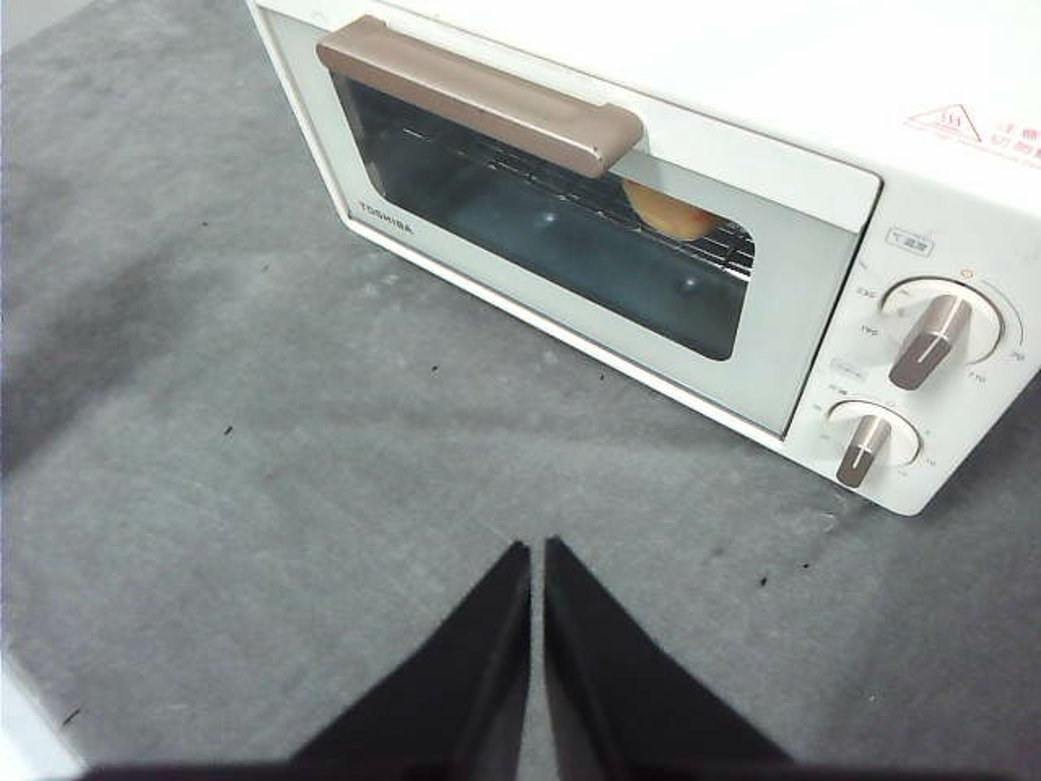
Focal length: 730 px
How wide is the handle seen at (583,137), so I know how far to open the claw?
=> 2.4 centimeters
